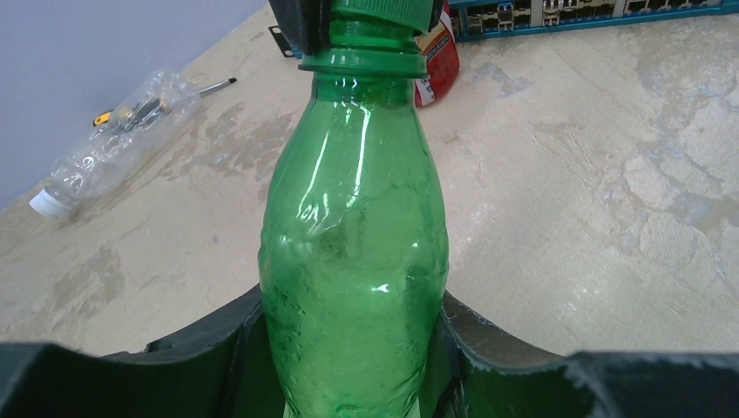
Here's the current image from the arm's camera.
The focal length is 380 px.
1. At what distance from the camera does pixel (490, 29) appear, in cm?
Looks like 37.1 cm.
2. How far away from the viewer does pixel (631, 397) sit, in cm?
3.1 cm.
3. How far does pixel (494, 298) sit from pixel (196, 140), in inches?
About 14.8 in, straight-line.
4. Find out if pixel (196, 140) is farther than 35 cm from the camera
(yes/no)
Yes.
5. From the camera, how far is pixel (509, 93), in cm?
Somewhere near 33.1 cm.
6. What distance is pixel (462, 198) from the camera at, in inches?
Pixel (462, 198) sits about 11.3 in away.
